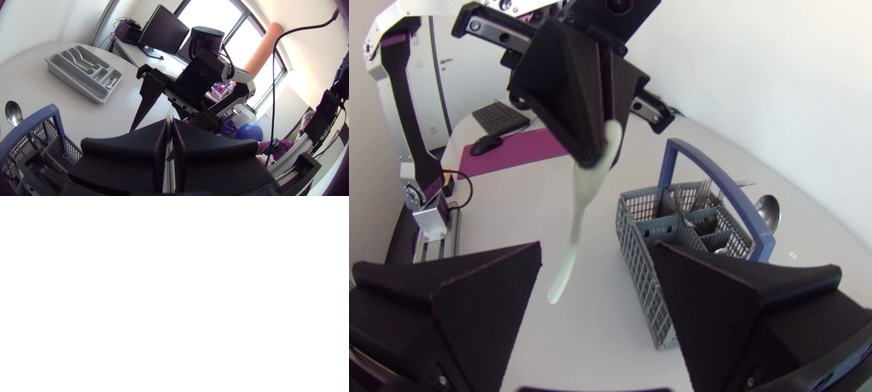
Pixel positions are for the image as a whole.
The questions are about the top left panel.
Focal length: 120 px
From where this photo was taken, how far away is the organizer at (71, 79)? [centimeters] Depth: 36.6 centimeters.
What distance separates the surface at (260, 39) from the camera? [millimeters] Around 2129 millimeters.
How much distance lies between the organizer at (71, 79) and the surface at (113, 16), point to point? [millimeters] Somewhere around 1260 millimeters.
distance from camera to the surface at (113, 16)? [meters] Roughly 1.237 meters.
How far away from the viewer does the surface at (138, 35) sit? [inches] About 50.9 inches.
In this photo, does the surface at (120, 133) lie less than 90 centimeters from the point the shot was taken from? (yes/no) Yes
